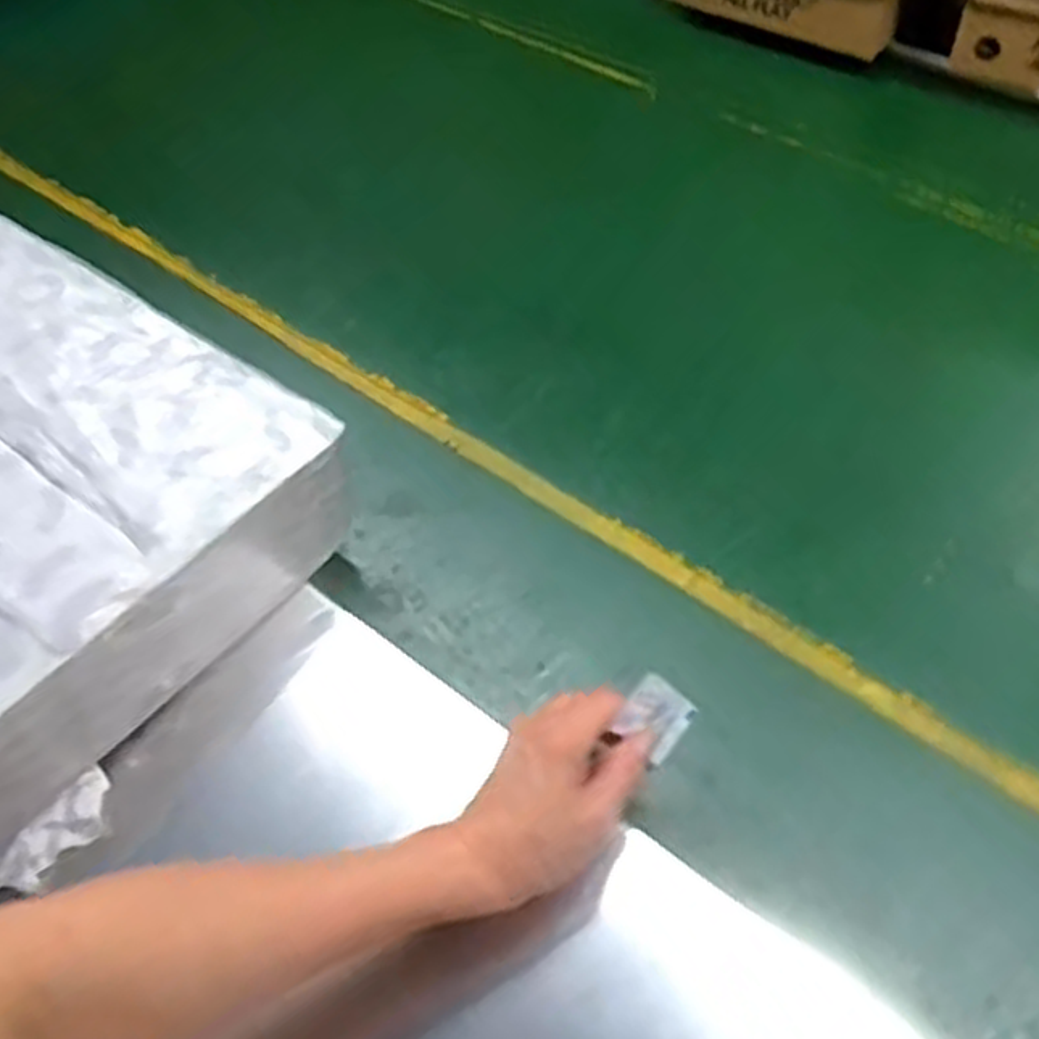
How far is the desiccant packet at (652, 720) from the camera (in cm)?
54.4
